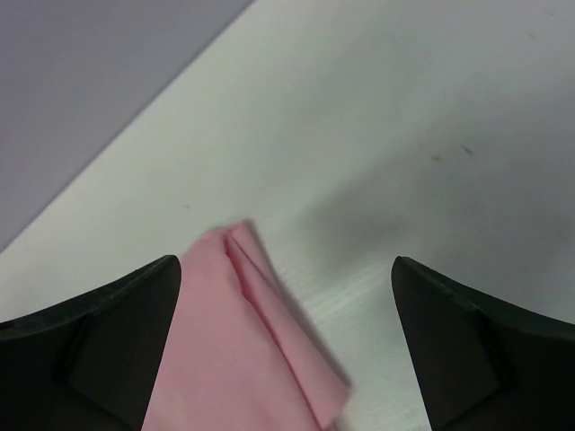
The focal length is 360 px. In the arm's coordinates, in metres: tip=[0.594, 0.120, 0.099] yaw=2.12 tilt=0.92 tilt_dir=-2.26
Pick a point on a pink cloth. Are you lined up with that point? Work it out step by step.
Pink cloth: at (243, 368)
Spot straight below the gripper: (332, 242)
Offset right in the image ≈ -0.063 m
Offset up in the image ≈ -0.092 m
Image right, in the arm's axes = (cos(yaw), sin(yaw)) = (cos(2.12), sin(2.12)) = (-0.522, 0.853)
Image up, in the arm's axes = (-sin(yaw), cos(yaw)) = (-0.853, -0.522)
Move = offset right · image right + offset up · image up = -0.063 · (-0.522, 0.853) + (-0.092) · (-0.853, -0.522) = (0.111, -0.006) m
Goal = tip + move = (0.594, 0.120) + (0.111, -0.006) = (0.705, 0.114) m
Length of the move = √(0.111² + (-0.006)²) = 0.111 m
Lined up (within 0.02 m)? 0.111 ≥ 0.02, so no
